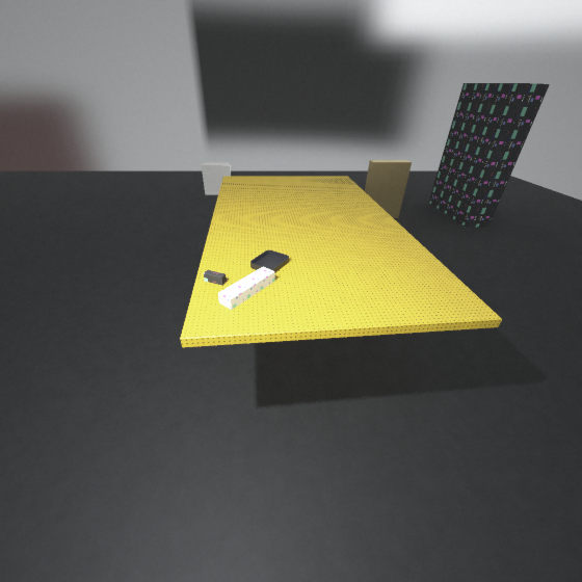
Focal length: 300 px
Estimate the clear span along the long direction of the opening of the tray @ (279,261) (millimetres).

Approximately 99 millimeters

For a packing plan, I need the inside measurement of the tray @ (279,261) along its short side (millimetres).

Approximately 79 millimeters

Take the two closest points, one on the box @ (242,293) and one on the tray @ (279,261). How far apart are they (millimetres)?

Approximately 17 millimeters

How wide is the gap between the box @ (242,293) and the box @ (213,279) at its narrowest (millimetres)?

Approximately 53 millimeters

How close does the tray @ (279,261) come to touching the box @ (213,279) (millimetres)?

Approximately 101 millimeters

